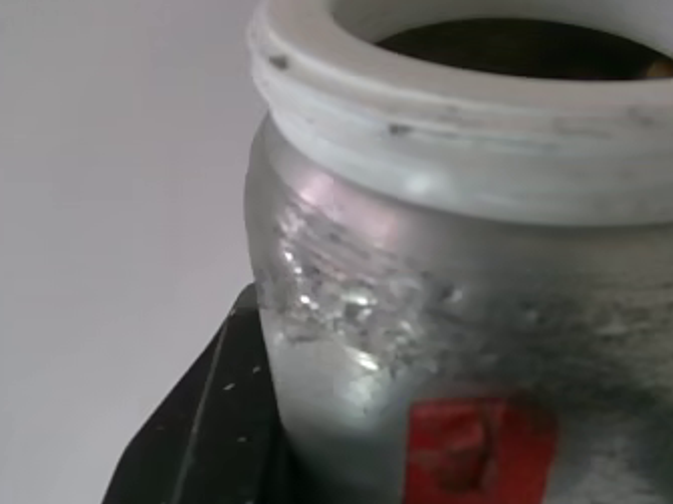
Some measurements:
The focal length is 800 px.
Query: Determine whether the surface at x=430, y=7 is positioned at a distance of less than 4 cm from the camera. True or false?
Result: false
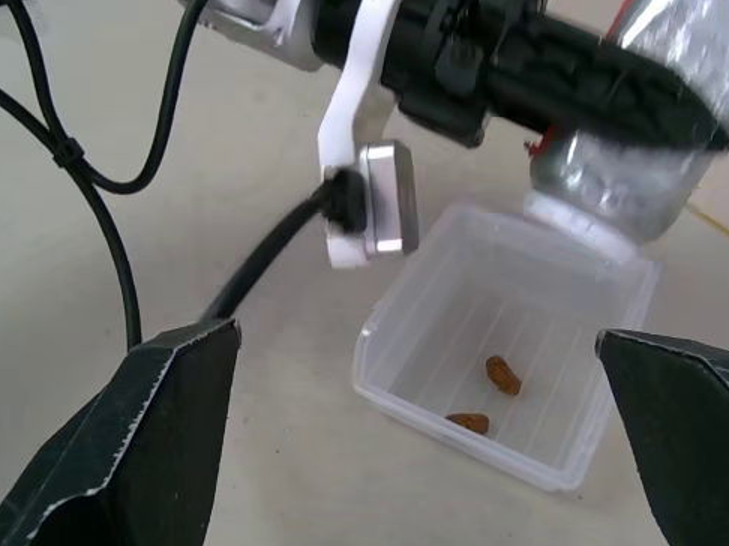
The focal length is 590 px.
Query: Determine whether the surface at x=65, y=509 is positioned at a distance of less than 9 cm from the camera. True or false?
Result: true
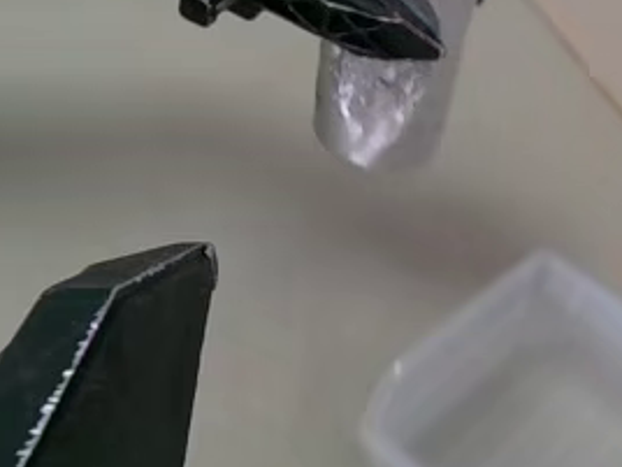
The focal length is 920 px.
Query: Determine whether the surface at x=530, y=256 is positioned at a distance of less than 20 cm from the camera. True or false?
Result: false
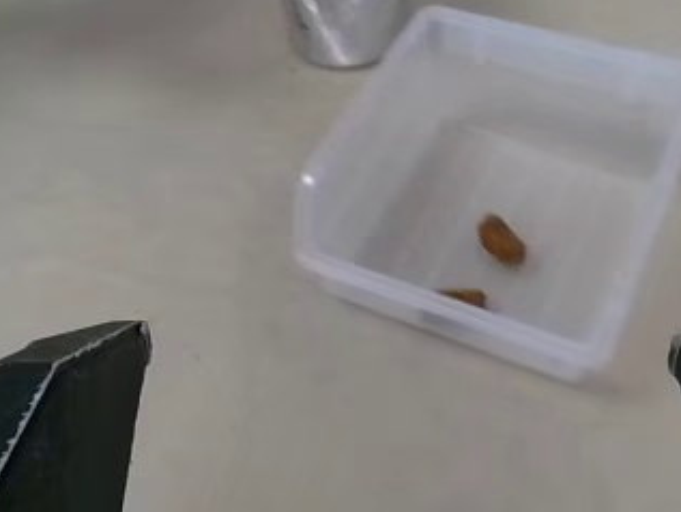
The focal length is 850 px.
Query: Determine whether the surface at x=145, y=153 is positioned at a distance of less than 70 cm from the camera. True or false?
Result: true
